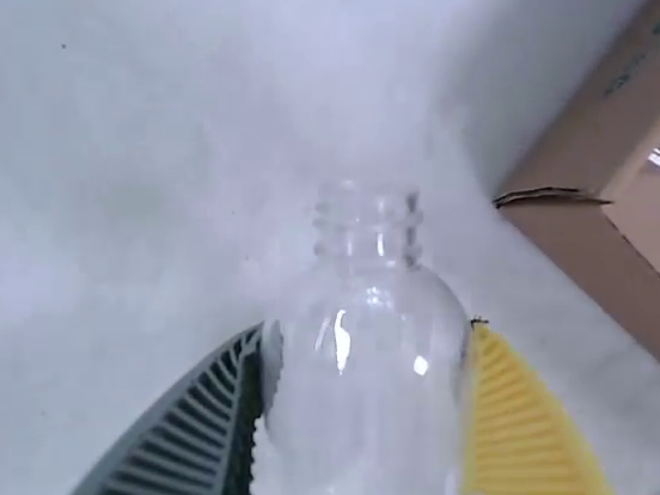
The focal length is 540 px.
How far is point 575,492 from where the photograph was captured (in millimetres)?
79

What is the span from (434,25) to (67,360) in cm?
15.7

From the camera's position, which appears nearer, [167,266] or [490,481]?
[490,481]

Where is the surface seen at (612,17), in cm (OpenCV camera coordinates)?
(10.1, -8.2, 19.2)

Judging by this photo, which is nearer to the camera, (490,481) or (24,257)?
(490,481)

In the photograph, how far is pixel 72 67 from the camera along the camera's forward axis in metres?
0.161

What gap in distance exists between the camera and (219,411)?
0.327 ft

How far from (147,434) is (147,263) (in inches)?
3.19

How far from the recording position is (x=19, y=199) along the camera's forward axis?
158 mm

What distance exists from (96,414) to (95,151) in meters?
0.078

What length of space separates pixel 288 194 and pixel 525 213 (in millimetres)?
73

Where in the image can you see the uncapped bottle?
[365,382]

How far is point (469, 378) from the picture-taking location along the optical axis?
10.9cm

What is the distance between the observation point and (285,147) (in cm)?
17.2

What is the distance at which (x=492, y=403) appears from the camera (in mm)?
103

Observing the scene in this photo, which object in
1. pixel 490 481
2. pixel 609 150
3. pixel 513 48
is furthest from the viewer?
pixel 513 48

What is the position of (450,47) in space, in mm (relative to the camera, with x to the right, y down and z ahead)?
(40, -67, 182)

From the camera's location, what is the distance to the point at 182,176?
0.167 meters
